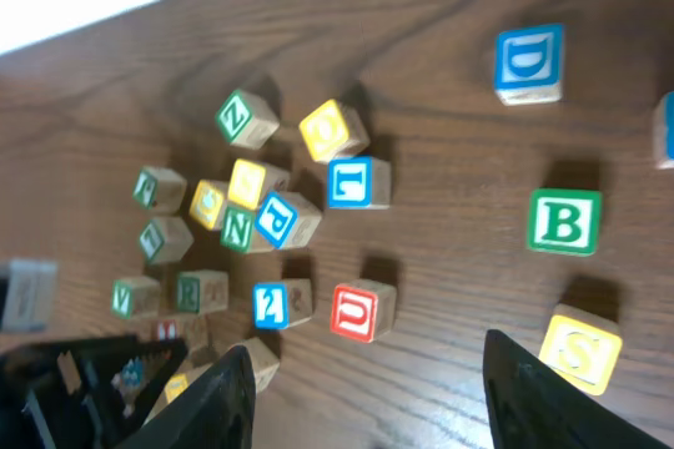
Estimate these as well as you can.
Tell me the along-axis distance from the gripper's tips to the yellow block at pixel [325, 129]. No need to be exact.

19 cm

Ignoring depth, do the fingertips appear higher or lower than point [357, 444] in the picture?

higher

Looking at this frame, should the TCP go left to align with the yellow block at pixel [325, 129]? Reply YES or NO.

YES

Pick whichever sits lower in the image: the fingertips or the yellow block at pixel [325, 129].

the fingertips

